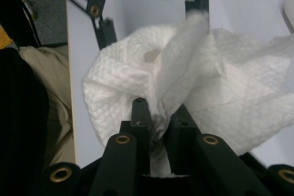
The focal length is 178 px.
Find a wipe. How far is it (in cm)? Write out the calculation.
Location: (128, 81)
Edges: (86, 74), (281, 87)
Apparent size = √((281 - 86)² + (87 - 74)²) = 195 px
Actual size ≈ 11.6 cm
Depth = focal length × actual size / apparent size = 178 × 11.6 / 195 = 10.6 cm
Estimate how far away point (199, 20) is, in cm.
13.3
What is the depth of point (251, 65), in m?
0.114
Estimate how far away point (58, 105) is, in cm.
35.6
